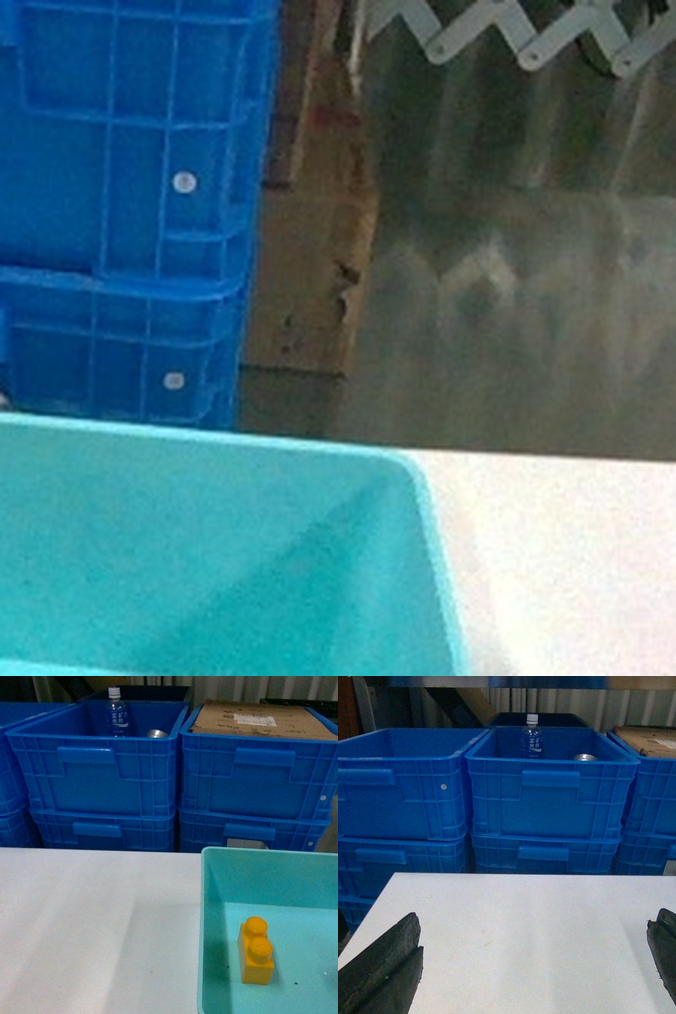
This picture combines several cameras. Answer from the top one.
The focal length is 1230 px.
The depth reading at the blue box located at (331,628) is 420 mm.
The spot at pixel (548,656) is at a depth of 476 mm.
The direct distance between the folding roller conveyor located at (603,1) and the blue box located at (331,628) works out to 1224 mm.
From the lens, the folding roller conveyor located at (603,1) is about 1499 mm away.
